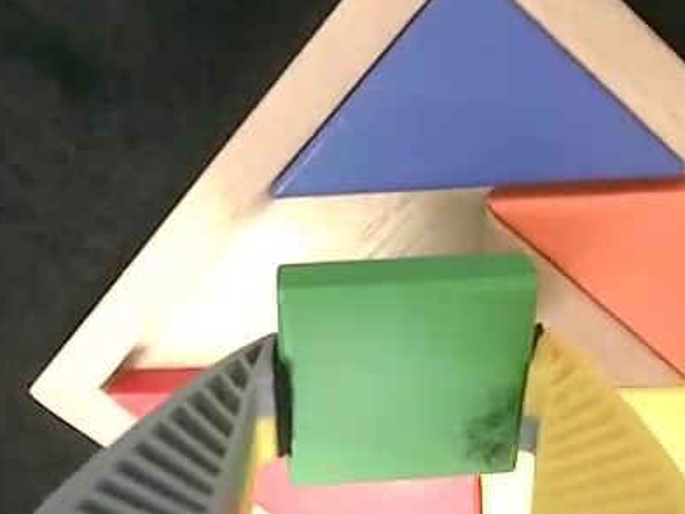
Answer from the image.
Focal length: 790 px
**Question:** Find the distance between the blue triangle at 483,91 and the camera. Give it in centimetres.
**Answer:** 12.1

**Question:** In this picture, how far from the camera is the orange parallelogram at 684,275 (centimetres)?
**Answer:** 13.1

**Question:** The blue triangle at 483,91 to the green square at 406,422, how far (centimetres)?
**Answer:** 5.2

